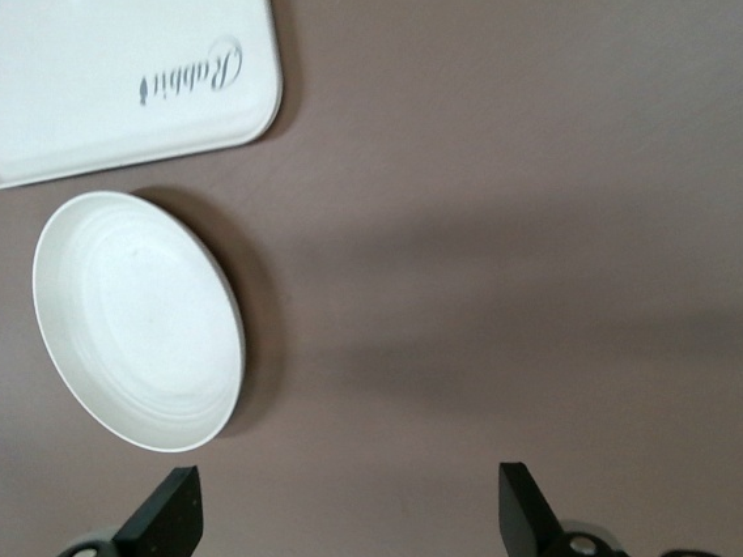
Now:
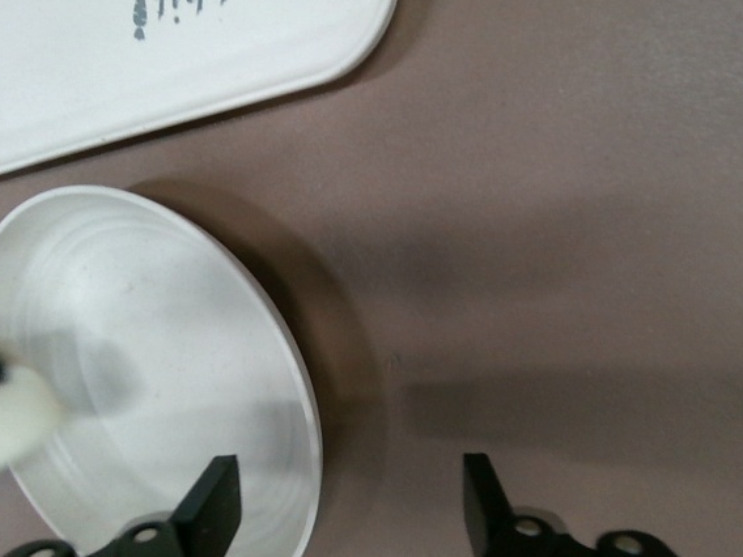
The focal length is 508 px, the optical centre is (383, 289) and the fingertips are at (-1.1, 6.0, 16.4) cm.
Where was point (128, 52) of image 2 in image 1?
[135, 111]
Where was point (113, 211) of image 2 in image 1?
[124, 206]
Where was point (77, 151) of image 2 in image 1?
[104, 168]
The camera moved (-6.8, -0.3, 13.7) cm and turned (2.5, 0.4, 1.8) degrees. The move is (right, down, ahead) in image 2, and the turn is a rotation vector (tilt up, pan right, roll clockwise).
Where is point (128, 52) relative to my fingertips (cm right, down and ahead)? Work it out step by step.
In image 1: (135, 111)
Lens distortion: small
Corrected for the turn = (135, 111) rotated by (-2.5, -0.4, -1.8) degrees = (129, 143)
Shift in y = 143 - 52 = 91 px
Pixels from centre = 143 - 289 = -146 px
Depth = (focal length * move down - pixels from centre * move ahead) / shift = (508 * (-0.3) - (-146) * 13.7) / 91 = (-152.4 - (-2000.2)) / 91 = 1847.8 / 91 = 20.3 cm
Right of the camera: about -10.3 cm
Down from the camera: about -9.6 cm
Offset = (right, down, depth) - fingertips = (-10.3, -9.6, 20.3) - (-1.1, 6.0, 16.4) = (-9.2, -15.6, 3.9) cm
Between the fingers? no
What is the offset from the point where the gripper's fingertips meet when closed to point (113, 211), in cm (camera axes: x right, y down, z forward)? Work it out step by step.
In image 1: (124, 206)
Lens distortion: small
Corrected for the turn = (124, 206) rotated by (-2.5, -0.4, -1.8) degrees = (119, 237)
Shift in y = 237 - 211 = 26 px
Pixels from centre = 237 - 289 = -52 px
Depth = (focal length * move down - pixels from centre * move ahead) / shift = (508 * (-0.3) - (-52) * 13.7) / 26 = (-152.4 - (-712.4)) / 26 = 560 / 26 = 21.5 cm
Right of the camera: about -11.6 cm
Down from the camera: about -3.4 cm
Offset = (right, down, depth) - fingertips = (-11.6, -3.4, 21.5) - (-1.1, 6.0, 16.4) = (-10.5, -9.4, 5.1) cm
Between the fingers? no
